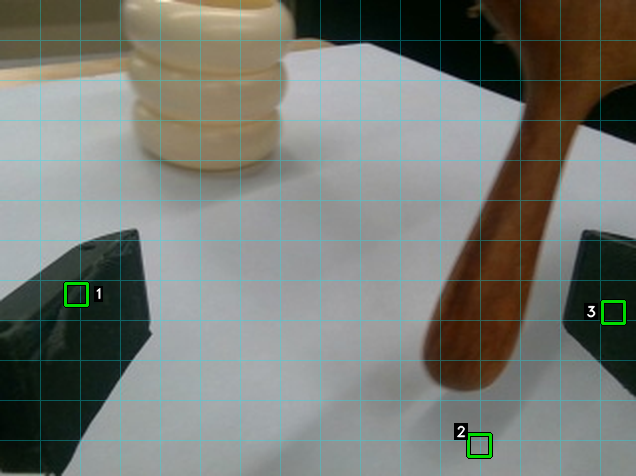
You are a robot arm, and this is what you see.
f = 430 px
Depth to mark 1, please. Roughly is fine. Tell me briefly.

Close to 7 cm.

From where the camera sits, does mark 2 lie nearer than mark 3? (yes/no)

No.

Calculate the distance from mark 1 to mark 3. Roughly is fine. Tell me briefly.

My estimate is 10 cm.

